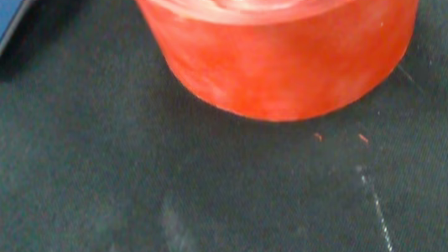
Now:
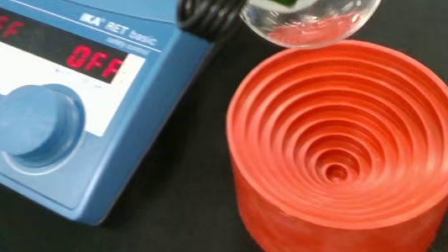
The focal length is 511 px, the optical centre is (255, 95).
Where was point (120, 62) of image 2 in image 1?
out of view
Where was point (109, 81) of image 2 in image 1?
out of view
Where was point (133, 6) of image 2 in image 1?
out of view
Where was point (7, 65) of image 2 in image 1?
out of view
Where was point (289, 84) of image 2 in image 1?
out of view
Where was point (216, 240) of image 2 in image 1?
[131, 84]
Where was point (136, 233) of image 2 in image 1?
[33, 86]
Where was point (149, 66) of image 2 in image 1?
out of view
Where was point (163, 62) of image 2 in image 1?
out of view
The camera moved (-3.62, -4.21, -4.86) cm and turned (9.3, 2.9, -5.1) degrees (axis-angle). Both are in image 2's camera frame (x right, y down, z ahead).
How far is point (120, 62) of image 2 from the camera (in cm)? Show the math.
Match in image 1: out of view, so can't triangulate
Depth by eye ≈ 22.9 cm
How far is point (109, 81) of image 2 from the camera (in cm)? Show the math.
Match in image 1: out of view, so can't triangulate
Depth by eye ≈ 22.6 cm
